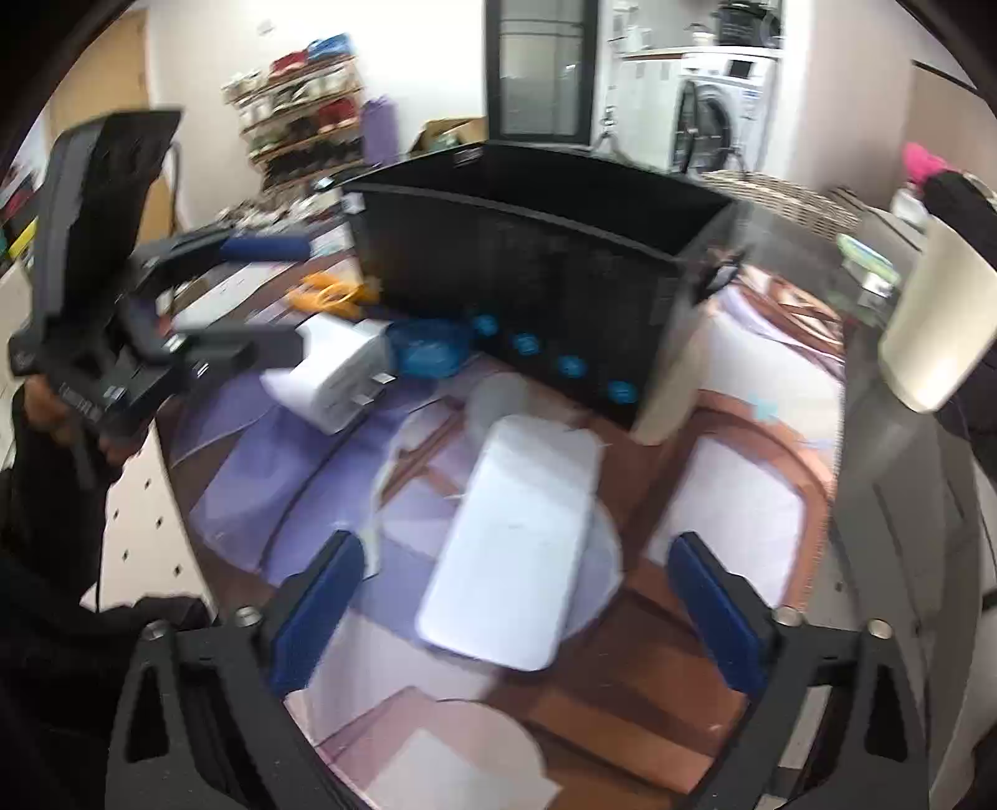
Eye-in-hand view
How wide do my fingers need to spread to hold the flat white rounded-rectangle power bank located at (515, 543)? Use centimetres. A rough figure will do. Digits only. Answer: 4
Where along the depth axis is the flat white rounded-rectangle power bank located at (515, 543), counting from the camera? Use centimetres. A rough figure will do. Digits only. Answer: 11
